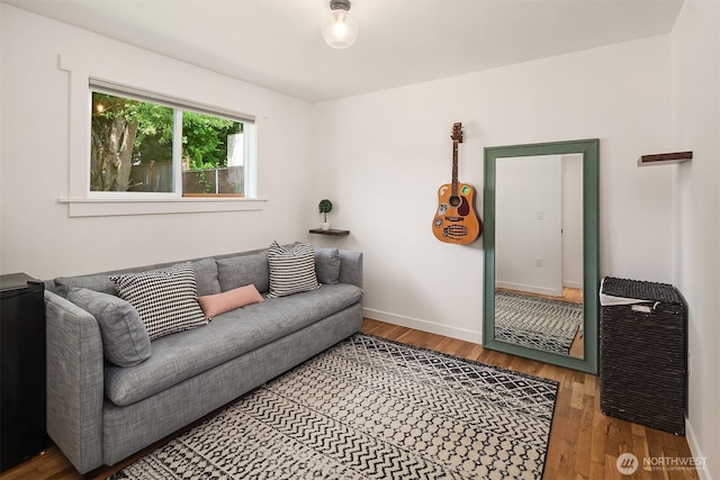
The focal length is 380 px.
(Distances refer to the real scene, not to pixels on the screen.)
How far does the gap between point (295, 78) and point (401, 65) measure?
3.19 ft

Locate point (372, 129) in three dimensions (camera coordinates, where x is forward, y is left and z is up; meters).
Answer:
(3.80, -0.13, 1.11)

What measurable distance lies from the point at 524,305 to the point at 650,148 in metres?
1.41

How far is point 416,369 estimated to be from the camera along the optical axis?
9.17 feet

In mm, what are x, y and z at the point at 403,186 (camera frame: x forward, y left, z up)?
(3633, -418, 522)

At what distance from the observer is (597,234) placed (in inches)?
106

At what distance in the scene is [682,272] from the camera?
7.25 ft

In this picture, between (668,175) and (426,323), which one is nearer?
(668,175)

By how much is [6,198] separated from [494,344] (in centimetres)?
350

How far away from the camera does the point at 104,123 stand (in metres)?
2.65

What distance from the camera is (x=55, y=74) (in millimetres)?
2324

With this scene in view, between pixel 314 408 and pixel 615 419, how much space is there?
1748 millimetres

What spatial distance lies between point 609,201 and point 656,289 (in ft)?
2.26

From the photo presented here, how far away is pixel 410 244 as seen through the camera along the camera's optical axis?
3645 millimetres

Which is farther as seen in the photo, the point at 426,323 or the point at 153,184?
the point at 426,323

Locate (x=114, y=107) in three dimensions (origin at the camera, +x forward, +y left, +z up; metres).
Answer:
(2.69, 1.76, 0.95)

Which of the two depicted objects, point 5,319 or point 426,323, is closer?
point 5,319

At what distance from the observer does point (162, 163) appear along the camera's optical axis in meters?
3.03

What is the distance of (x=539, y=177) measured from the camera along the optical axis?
2928 millimetres

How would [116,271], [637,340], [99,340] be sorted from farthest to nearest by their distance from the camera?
[116,271] → [637,340] → [99,340]

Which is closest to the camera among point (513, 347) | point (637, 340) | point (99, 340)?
point (99, 340)

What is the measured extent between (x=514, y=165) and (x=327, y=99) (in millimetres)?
2123

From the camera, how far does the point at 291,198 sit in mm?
4059
